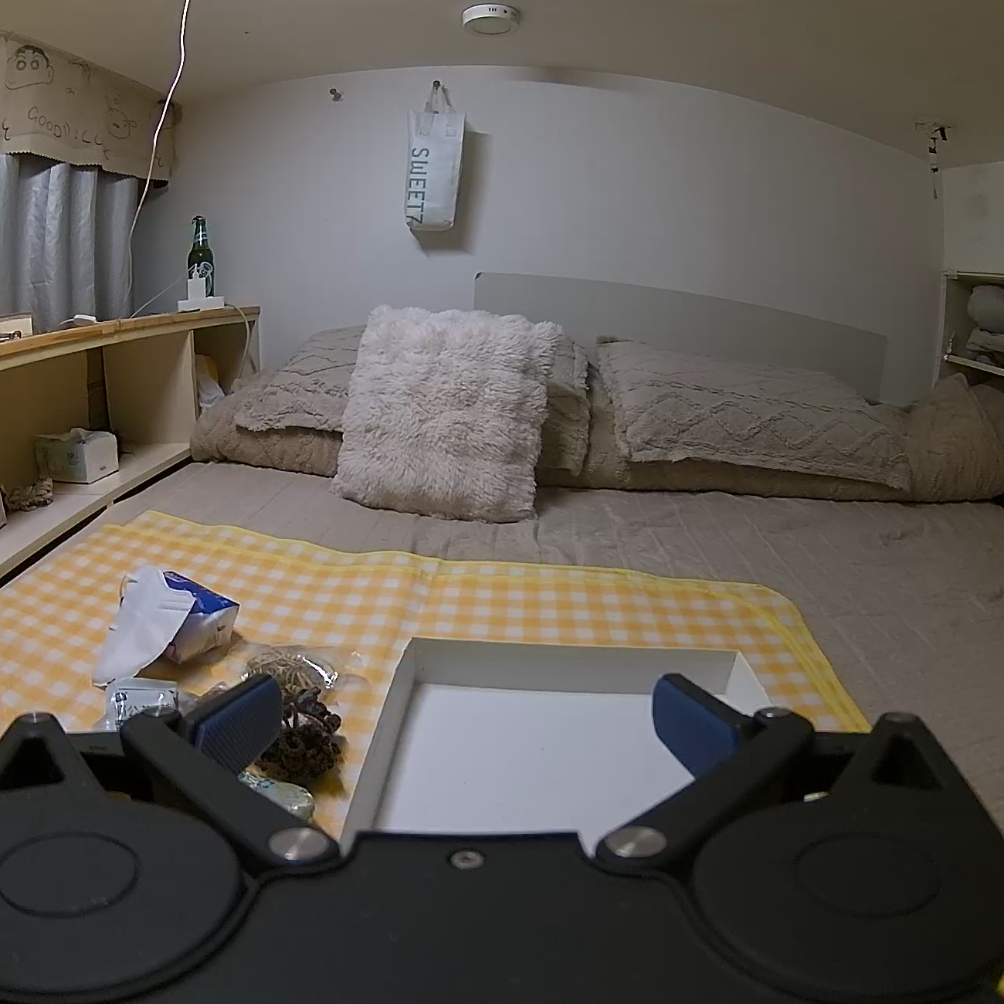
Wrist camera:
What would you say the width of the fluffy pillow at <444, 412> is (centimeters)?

33.4 centimetres

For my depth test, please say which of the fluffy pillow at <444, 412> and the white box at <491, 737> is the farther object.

the fluffy pillow

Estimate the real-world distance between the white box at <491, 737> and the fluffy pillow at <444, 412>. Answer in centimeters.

57.5 centimetres

